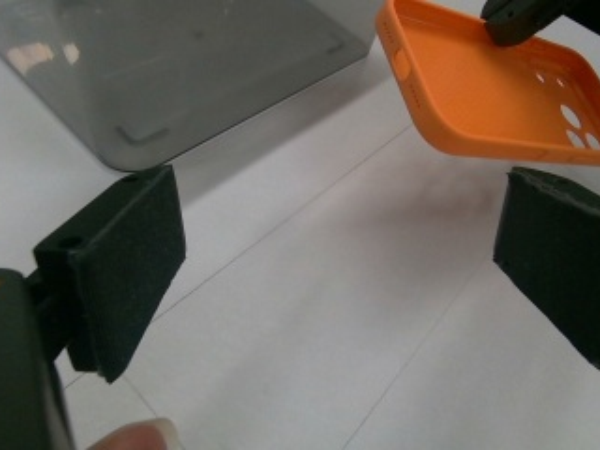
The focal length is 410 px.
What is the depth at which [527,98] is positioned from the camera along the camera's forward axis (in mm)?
199

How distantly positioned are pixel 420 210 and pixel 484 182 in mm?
60

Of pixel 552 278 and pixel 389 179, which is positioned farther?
pixel 389 179

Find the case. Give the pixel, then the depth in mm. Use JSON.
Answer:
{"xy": [497, 89], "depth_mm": 189}

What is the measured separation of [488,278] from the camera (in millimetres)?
225

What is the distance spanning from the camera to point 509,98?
0.190 metres

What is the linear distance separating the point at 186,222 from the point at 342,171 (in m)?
0.097

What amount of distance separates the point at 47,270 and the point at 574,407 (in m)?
0.230

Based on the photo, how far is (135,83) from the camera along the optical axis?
16.9 cm

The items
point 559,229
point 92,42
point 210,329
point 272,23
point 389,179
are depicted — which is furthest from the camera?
point 389,179

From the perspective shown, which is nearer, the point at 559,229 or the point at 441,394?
the point at 559,229

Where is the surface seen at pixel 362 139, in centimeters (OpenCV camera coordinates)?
(4.1, -5.6, 26.6)

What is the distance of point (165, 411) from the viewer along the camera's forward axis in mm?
158

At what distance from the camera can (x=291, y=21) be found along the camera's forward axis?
21.3cm

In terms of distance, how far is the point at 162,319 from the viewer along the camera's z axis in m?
0.176

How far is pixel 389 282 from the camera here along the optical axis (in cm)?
21.0

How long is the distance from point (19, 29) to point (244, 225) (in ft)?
0.433

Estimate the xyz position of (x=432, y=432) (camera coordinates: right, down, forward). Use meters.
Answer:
(0.057, 0.090, 0.173)
